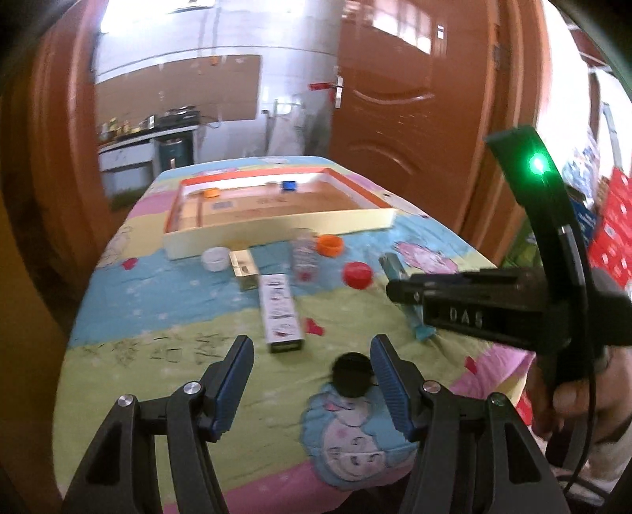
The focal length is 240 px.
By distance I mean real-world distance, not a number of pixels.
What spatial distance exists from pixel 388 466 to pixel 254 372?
106mm

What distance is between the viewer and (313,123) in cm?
158.7

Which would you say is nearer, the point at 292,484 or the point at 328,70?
the point at 292,484

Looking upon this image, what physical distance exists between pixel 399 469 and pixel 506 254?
72.1 centimetres

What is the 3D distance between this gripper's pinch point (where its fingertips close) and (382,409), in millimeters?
67

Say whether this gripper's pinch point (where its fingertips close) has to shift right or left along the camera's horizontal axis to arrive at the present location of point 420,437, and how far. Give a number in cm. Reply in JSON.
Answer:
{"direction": "right", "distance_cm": 3.5}

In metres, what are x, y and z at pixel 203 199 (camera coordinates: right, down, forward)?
(-0.186, -0.128, 0.363)

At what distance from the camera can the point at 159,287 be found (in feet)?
0.653

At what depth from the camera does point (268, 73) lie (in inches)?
62.09

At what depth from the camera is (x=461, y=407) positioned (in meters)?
0.065

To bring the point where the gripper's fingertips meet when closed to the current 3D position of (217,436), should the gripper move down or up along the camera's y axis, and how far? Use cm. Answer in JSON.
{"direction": "down", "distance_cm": 1.7}

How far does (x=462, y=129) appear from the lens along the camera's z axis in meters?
0.488

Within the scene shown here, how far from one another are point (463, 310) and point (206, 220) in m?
0.308

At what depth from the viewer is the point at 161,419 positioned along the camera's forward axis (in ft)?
0.193

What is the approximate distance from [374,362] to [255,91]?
2.337m

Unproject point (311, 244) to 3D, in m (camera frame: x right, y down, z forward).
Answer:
(-0.003, -0.033, 0.250)

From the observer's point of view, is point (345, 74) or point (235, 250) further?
point (345, 74)

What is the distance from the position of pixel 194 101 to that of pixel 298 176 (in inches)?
75.42

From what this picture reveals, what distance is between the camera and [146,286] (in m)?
0.197

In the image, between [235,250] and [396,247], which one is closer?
[235,250]

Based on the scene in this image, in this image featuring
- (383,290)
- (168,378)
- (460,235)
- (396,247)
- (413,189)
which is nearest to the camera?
(168,378)

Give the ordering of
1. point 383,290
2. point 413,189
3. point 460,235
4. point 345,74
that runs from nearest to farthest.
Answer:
point 383,290 → point 460,235 → point 413,189 → point 345,74

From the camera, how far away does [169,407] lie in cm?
6.1

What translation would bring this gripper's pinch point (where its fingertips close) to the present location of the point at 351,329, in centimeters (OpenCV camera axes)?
(3.0, 0.7, 5.8)

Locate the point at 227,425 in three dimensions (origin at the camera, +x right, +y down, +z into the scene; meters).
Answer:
(-0.031, 0.053, 0.071)

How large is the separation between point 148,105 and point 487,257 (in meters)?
2.483

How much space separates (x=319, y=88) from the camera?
141.3cm
